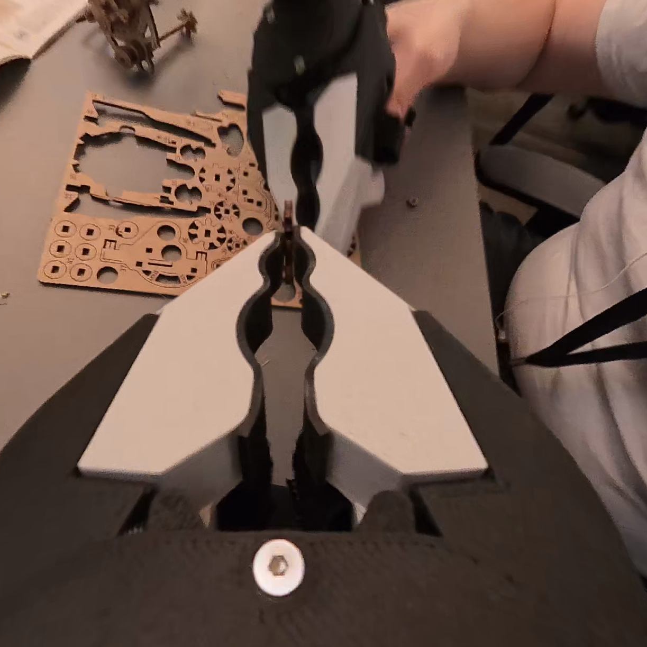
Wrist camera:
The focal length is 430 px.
* **pixel (546, 361) or the punched wooden sheet at (147, 202) farther away:** pixel (546, 361)
* **camera-to-half-built wooden model at (122, 21) distance (inches):** 9.5
* **distance from the punched wooden sheet at (147, 202) to pixel (537, 30) (inches):** 14.1
* **pixel (6, 289) z-depth (inches):** 7.7
* **distance between the half-built wooden model at (122, 21) and pixel (205, 376) (inches):** 11.0
* **depth to pixel (205, 376) (inches):** 3.2
* **pixel (537, 30) vs pixel (561, 112) closest:** pixel (537, 30)
* **pixel (44, 179) farther than pixel (574, 510) by (inches):** 6.0
